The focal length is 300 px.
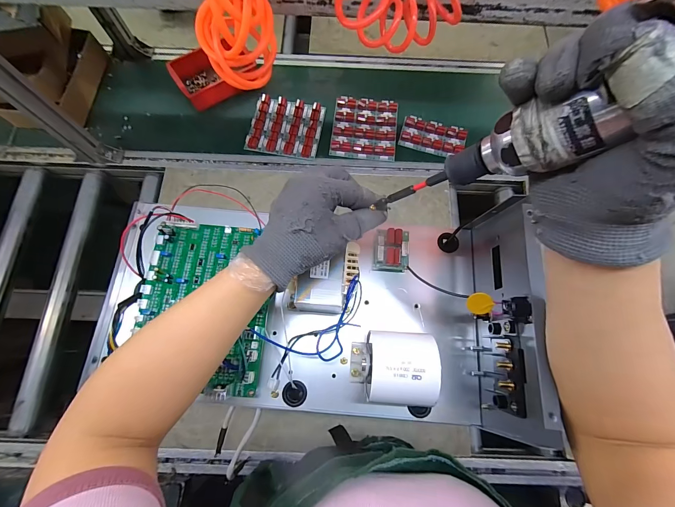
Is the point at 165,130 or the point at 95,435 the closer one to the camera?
the point at 95,435

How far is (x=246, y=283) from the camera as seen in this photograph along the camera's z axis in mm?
235

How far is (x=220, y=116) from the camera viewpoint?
31.13 inches

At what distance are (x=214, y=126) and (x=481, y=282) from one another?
28.86 inches

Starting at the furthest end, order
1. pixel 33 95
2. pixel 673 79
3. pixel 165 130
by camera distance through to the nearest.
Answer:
pixel 165 130 > pixel 33 95 > pixel 673 79

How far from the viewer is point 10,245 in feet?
2.34

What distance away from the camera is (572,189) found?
16.1 centimetres

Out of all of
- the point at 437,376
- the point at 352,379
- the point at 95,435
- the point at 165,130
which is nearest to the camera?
the point at 95,435

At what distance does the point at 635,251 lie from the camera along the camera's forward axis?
0.16 metres

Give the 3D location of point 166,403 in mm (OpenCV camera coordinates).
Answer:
(-132, 116, 233)

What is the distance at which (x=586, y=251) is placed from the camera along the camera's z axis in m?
0.17

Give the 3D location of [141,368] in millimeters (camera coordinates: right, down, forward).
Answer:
(-146, 86, 223)

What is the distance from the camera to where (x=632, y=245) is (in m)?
0.16

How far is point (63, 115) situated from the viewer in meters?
0.65

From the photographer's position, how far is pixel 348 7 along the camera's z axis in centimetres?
42.2

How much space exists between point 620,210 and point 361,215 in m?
0.17

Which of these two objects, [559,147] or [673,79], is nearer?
[673,79]

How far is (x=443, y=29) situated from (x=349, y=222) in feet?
2.71

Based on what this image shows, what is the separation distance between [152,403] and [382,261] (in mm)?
289

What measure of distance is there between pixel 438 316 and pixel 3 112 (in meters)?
1.13

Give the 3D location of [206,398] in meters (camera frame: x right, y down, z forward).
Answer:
(-0.152, 0.168, 0.348)

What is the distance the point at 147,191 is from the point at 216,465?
635 millimetres

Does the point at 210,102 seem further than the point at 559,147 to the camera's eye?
Yes
